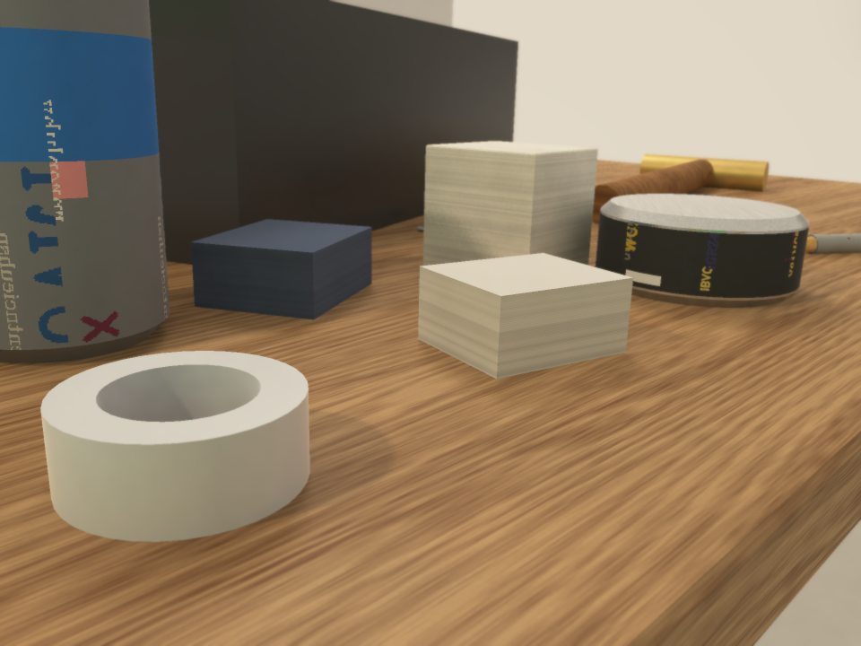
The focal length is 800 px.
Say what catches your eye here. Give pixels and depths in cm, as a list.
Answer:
- hammer (683, 178): 62.9 cm
- can (703, 248): 30.4 cm

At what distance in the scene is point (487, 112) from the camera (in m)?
0.609

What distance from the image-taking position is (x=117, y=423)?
0.476ft

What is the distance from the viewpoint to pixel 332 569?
0.136 metres

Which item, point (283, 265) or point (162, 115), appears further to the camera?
point (162, 115)

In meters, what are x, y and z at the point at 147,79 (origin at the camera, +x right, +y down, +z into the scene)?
(-0.083, -0.072, 0.234)

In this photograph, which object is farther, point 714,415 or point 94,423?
point 714,415

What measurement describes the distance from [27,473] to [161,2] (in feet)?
0.781

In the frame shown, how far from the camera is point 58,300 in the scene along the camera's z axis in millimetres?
222

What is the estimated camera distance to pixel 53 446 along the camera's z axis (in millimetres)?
145

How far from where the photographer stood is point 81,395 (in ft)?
0.518

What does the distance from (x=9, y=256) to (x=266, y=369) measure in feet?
0.304

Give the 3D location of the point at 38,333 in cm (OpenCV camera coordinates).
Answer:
(-11.0, 0.3, 22.3)

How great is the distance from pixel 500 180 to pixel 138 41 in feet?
0.510

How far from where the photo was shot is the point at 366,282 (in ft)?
1.082

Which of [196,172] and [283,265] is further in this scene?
[196,172]

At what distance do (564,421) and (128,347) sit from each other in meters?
0.136

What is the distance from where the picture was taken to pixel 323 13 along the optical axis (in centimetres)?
38.4
